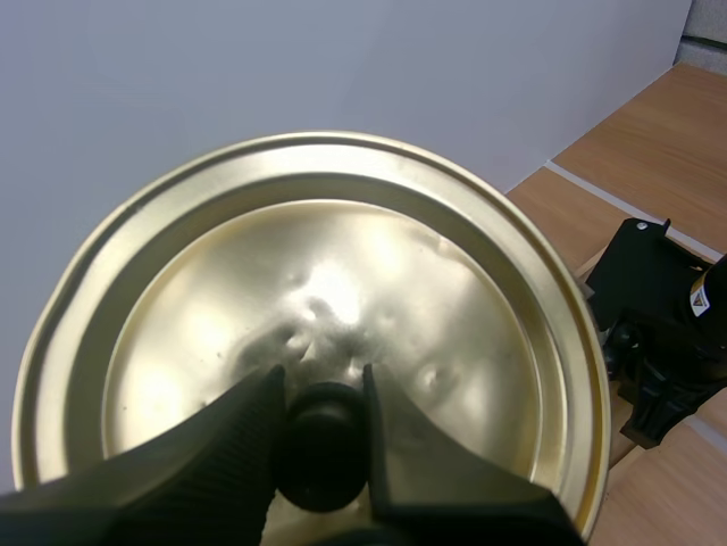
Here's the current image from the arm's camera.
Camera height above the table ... 453 mm.
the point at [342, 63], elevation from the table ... 280 mm.
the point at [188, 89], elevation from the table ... 324 mm.
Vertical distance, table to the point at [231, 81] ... 314 mm.
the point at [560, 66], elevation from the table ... 135 mm.
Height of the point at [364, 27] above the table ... 295 mm.
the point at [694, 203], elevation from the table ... 0 mm.
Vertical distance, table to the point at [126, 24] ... 372 mm.
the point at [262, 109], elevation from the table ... 284 mm.
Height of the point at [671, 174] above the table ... 0 mm.
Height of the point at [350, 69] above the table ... 271 mm.
